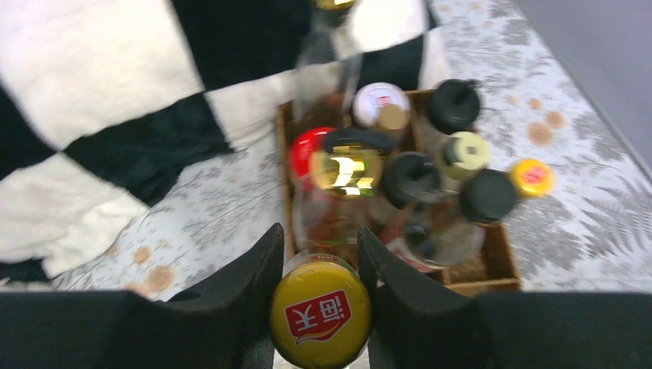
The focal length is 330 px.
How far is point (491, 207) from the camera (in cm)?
18.8
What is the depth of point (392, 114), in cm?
31.7
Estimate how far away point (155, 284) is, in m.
0.40
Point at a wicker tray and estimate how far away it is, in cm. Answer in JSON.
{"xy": [494, 270], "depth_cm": 40.8}
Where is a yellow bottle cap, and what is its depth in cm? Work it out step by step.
Pixel: (320, 319)
Opposite edges: (271, 311), (370, 311)
Apparent size = 370 - 271 = 99 px
Real size ≈ 2.9 cm
Distance = focal length × real size / apparent size = 330 × 2.9 / 99 = 9.7 cm
